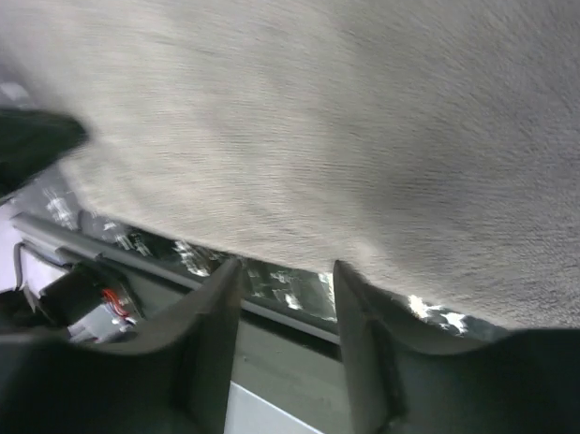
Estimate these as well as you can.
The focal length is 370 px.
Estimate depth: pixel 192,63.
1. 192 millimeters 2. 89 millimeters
1. 192 millimeters

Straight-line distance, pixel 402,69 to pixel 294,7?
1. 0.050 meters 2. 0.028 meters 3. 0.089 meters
1. 0.050 meters

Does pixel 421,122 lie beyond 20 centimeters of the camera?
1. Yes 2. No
2. No

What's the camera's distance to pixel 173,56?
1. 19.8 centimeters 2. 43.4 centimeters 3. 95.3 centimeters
1. 19.8 centimeters

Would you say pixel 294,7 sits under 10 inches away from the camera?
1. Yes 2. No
1. Yes

